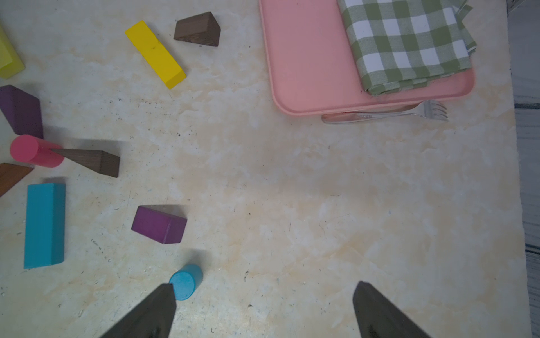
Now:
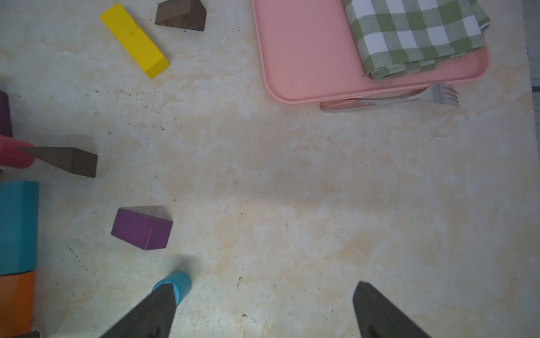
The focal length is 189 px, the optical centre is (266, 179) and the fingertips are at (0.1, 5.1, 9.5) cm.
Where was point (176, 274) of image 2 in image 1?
[189, 266]
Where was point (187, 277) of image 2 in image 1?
[199, 269]
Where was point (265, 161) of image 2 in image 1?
[271, 166]
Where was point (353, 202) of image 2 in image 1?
[350, 205]
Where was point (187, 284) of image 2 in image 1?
[199, 276]
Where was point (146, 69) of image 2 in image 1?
[166, 80]
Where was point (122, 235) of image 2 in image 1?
[141, 230]
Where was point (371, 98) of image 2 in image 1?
[368, 111]
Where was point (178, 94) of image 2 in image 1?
[194, 103]
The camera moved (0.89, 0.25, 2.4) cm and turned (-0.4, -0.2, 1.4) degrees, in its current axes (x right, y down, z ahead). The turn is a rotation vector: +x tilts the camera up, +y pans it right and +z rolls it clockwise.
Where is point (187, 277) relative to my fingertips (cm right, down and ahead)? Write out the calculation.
In image 1: (199, 269)
Lens distortion: small
Corrected for the turn = (199, 269) rotated by (0.4, 0.2, -1.4) degrees = (202, 269)
Disparity in x = 202 − 187 = 15 px
Pixels from centre = 202 − 266 = -64 px
Depth = (focal length × move right − pixels from centre × move ahead) ÷ disparity = (189 × 0.89 − (-64) × 2.4) ÷ 15 = (168.21 − (-153.6)) ÷ 15 = 321.81 ÷ 15 = 21.5 cm
Right of the camera ≈ -8.9 cm
Down from the camera ≈ 10.3 cm
From the fingertips = (right, down, depth) − fingertips = (-8.9, 10.3, 21.5) − (0.1, 5.1, 9.5) = (-9.0, 5.2, 12.0) cm
Between the fingers? no
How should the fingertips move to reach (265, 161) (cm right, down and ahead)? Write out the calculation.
In image 1: (271, 166)
Lens distortion: small
Corrected for the turn = (271, 166) rotated by (0.4, 0.2, -1.4) degrees = (271, 165)
Disparity in x = 271 − 265 = 6 px, too small to triangulate
Estimated depth ≈ 23.4 cm
Right of the camera ≈ -0.1 cm
Down from the camera ≈ -2.0 cm
From the fingertips = (right, down, depth) − fingertips = (-0.1, -2.0, 23.4) − (0.1, 5.1, 9.5) = (-0.2, -7.1, 13.9) cm
Between the fingers? no
